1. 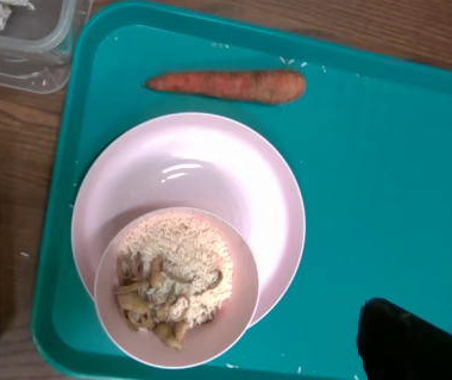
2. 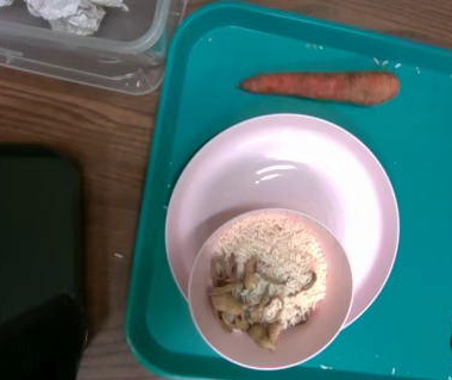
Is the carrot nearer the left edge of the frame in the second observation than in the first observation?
No.
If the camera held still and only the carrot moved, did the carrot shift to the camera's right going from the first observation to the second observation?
Yes.
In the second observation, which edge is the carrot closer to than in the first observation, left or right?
Right.
